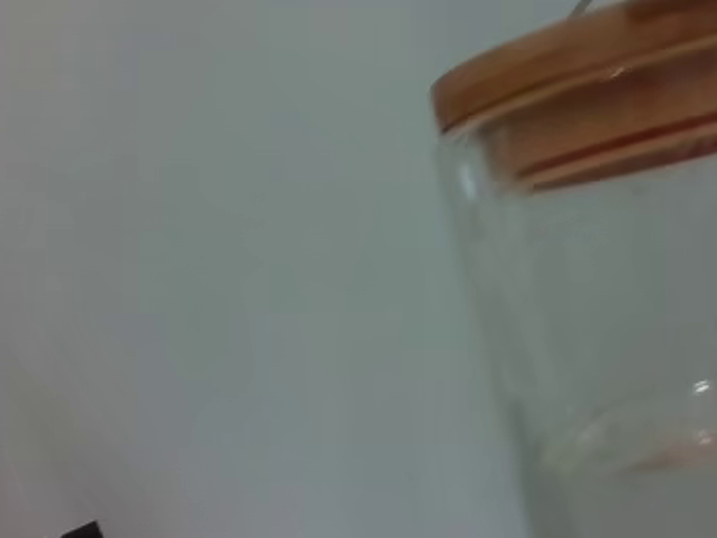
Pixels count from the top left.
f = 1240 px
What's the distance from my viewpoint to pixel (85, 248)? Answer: 39.0 inches
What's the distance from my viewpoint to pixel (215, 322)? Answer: 34.7 inches
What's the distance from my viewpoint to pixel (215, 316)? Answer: 34.7 inches
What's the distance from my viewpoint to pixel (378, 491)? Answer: 30.9 inches
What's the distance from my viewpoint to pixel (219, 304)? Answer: 34.4 inches
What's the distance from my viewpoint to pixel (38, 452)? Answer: 44.0 inches
